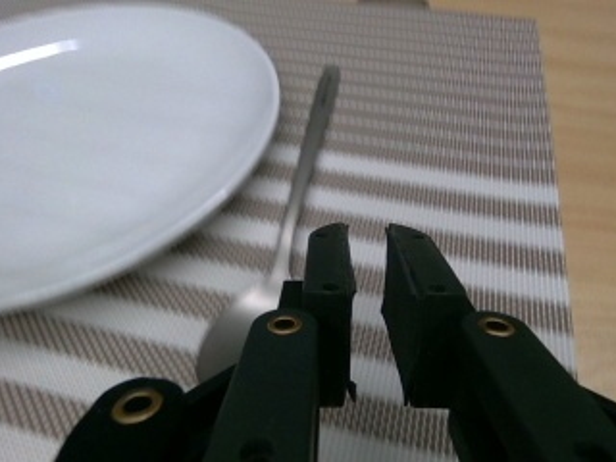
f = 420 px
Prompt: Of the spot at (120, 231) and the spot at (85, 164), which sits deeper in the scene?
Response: the spot at (85, 164)

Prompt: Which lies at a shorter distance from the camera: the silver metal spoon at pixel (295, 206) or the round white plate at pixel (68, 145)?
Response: the silver metal spoon

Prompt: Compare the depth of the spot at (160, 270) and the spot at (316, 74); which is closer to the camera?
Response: the spot at (160, 270)

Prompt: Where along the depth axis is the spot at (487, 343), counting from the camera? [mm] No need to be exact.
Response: 64 millimetres

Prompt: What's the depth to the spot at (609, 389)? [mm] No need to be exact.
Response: 122 millimetres

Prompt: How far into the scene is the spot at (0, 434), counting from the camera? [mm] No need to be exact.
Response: 128 millimetres

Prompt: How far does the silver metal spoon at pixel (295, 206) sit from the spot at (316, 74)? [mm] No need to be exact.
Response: 98 millimetres

